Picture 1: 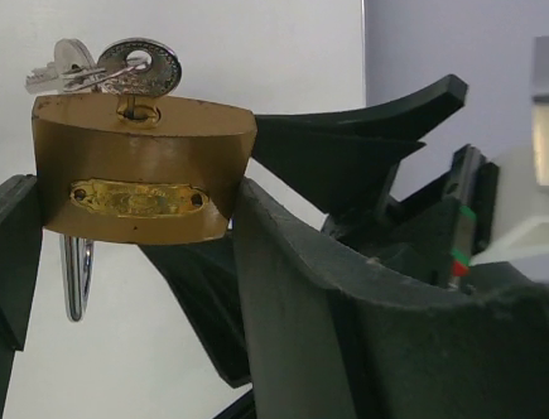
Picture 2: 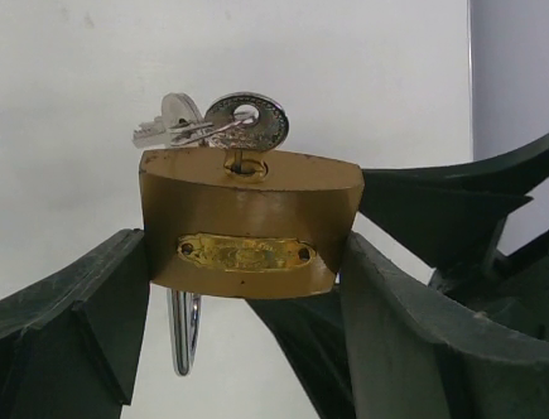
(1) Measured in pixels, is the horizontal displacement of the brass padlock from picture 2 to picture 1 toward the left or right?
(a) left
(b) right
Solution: a
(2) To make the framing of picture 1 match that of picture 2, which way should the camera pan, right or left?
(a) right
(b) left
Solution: b
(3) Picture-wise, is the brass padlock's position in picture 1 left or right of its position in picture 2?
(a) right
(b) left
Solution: b
